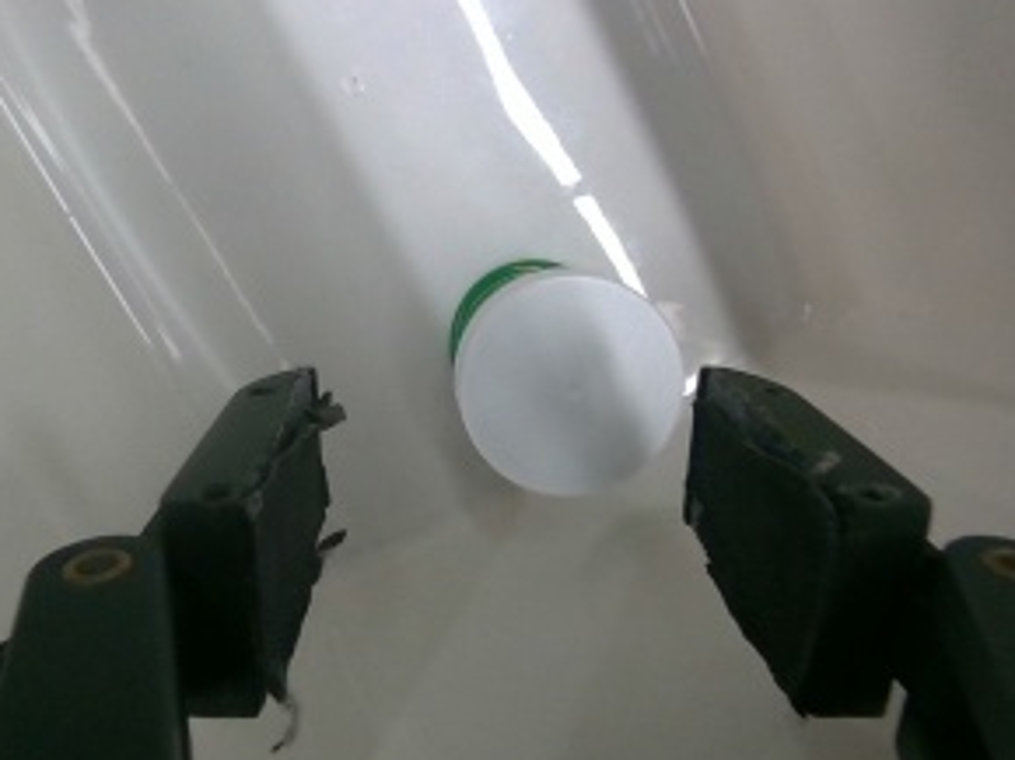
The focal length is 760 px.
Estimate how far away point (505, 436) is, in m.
0.14
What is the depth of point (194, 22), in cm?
17.2
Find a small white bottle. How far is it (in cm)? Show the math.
Pixel: (565, 383)
Edge pixels: (568, 271), (568, 495)
Apparent size = 495 − 271 = 224 px
True size ≈ 4.1 cm
Depth = focal length × true size / apparent size = 760 × 4.1 / 224 = 13.9 cm
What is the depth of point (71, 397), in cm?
18.8
